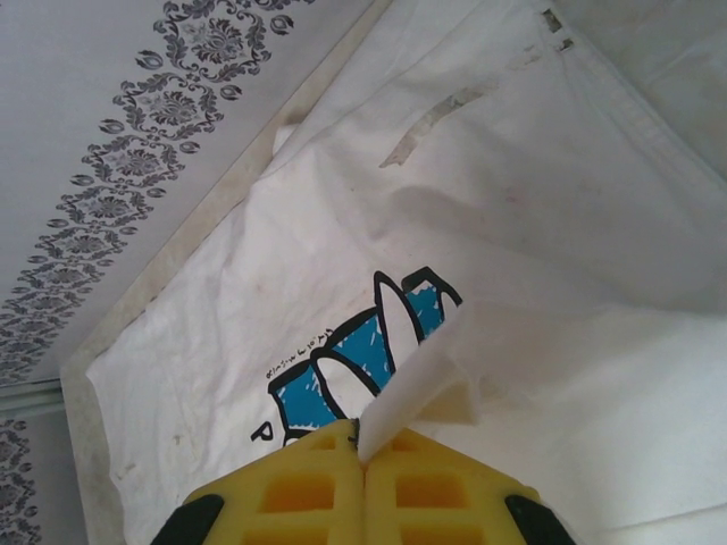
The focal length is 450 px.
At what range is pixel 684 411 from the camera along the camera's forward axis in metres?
0.174

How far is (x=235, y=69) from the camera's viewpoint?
287mm

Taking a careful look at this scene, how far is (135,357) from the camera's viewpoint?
484 millimetres

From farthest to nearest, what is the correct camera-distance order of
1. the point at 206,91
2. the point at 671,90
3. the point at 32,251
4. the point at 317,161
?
1. the point at 32,251
2. the point at 206,91
3. the point at 317,161
4. the point at 671,90

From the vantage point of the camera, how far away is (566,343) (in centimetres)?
19.0

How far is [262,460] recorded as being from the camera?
2.92 inches

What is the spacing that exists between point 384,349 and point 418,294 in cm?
4.9

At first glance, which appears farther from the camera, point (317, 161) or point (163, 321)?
point (163, 321)

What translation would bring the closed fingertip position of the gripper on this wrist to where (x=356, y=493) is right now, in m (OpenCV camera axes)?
(-0.002, -0.004, -0.029)

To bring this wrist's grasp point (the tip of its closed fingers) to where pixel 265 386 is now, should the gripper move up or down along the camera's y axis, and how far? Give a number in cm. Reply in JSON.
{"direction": "down", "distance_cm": 4.9}

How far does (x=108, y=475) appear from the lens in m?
0.533

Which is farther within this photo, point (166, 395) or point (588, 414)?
point (166, 395)

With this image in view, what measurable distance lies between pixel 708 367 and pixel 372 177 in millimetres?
183

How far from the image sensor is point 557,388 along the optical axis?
7.75 inches

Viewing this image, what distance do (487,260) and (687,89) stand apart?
10.4 centimetres

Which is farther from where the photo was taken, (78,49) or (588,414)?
(78,49)

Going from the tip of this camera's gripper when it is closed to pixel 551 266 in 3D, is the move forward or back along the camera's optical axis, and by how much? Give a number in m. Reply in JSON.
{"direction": "forward", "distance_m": 0.105}

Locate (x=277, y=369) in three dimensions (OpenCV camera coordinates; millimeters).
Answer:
(-64, 69, 333)

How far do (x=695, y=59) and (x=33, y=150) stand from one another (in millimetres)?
366

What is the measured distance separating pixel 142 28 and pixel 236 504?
26.8cm

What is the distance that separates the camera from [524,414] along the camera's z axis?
0.205 meters

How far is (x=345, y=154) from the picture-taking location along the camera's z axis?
0.261 m

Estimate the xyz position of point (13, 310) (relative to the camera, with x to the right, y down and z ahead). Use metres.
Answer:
(-0.360, 0.034, 0.454)

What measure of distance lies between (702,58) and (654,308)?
0.327 ft

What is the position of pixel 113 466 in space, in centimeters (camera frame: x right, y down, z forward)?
(-29.8, 22.4, 52.6)

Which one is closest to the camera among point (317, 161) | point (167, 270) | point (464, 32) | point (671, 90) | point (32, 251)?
point (671, 90)

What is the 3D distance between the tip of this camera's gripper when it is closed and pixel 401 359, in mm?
173
